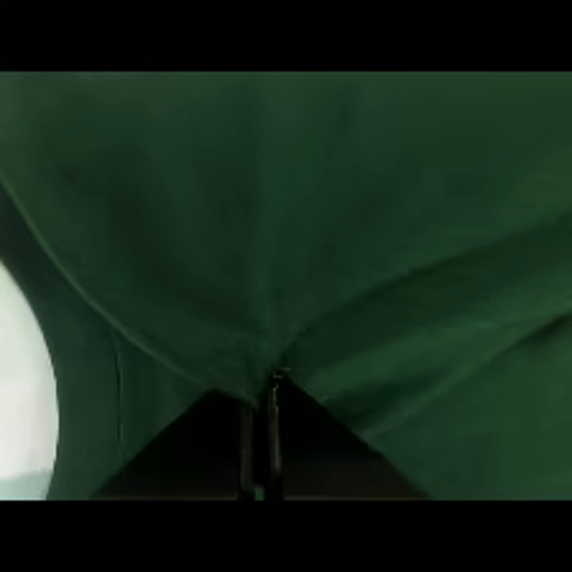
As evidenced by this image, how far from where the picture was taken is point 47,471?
225mm

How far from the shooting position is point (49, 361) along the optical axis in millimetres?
214

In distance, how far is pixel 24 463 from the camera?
22.3cm

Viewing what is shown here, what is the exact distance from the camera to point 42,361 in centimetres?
21.3

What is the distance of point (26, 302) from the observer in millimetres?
205

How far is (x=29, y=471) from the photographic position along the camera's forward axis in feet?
0.735

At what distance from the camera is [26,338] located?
21.0cm
